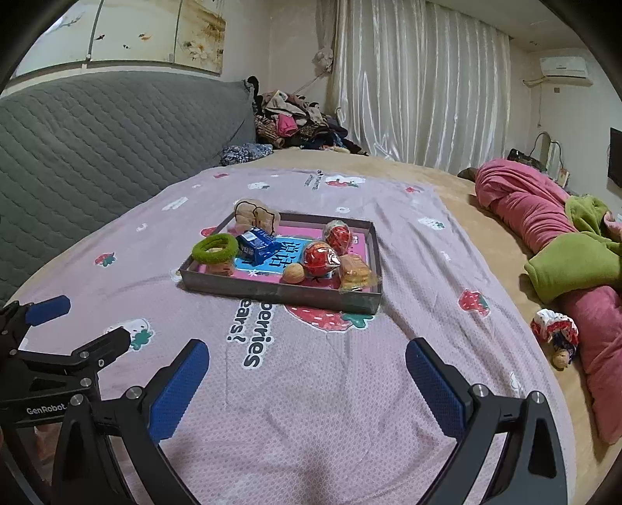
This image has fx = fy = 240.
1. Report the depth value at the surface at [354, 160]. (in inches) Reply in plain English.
I'd estimate 50.4 inches.
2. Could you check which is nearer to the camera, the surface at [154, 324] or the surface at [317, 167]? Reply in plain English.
The surface at [154, 324] is closest.
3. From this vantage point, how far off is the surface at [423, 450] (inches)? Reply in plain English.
Its depth is about 5.9 inches.
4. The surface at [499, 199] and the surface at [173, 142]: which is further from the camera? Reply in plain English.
Looks like the surface at [173, 142].
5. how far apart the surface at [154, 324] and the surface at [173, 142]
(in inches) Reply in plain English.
They're about 36.4 inches apart.
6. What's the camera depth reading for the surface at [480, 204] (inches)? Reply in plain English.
29.3 inches or so.
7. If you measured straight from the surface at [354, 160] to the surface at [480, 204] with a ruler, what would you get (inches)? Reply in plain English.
Approximately 30.8 inches.
